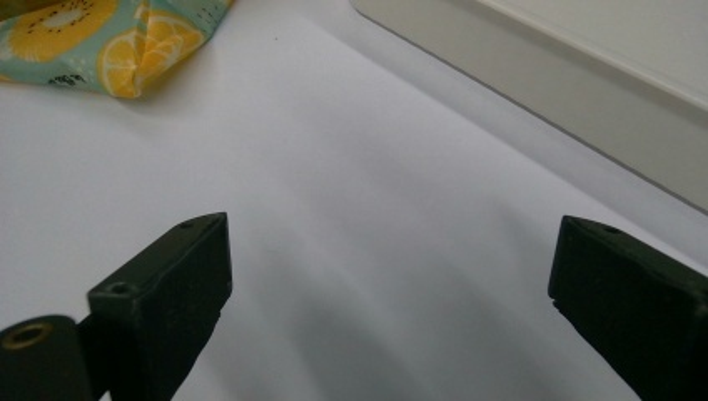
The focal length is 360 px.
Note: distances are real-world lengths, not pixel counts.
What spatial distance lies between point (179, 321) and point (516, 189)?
120 mm

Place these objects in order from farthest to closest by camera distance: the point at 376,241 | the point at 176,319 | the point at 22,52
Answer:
1. the point at 22,52
2. the point at 376,241
3. the point at 176,319

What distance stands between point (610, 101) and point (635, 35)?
80 mm

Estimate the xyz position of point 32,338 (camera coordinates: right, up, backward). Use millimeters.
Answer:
(-46, -20, -52)

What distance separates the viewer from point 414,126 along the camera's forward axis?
5.93 inches

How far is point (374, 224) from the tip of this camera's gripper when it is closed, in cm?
2.0

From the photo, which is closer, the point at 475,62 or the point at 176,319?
the point at 176,319

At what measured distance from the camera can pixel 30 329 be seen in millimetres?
53

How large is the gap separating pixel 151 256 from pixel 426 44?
14.5 centimetres

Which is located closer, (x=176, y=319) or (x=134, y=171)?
(x=176, y=319)

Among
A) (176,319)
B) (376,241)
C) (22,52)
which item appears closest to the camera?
(176,319)

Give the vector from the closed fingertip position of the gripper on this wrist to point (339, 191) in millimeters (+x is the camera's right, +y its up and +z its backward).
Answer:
(-14, 10, -26)

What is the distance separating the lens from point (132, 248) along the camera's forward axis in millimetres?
131

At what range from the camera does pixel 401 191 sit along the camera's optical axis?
0.451 ft

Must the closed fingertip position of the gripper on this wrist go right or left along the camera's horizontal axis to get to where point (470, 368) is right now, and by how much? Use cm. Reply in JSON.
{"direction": "right", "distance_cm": 2.7}

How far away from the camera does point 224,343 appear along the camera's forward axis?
11.5 centimetres

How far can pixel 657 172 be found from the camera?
0.130 meters

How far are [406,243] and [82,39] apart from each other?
0.493 ft

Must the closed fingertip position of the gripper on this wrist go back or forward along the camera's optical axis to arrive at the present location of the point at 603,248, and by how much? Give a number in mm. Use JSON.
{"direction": "back", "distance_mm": 39}

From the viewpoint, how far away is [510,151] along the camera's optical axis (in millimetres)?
144

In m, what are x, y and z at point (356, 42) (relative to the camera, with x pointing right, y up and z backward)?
(0.001, 0.075, -0.173)

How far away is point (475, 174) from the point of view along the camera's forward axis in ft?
0.458

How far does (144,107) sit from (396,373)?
0.150 m

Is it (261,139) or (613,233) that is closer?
(613,233)

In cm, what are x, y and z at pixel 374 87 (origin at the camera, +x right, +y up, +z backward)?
(1.0, 5.0, -16.1)

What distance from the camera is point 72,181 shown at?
0.473ft

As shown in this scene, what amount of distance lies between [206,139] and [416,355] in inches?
4.56
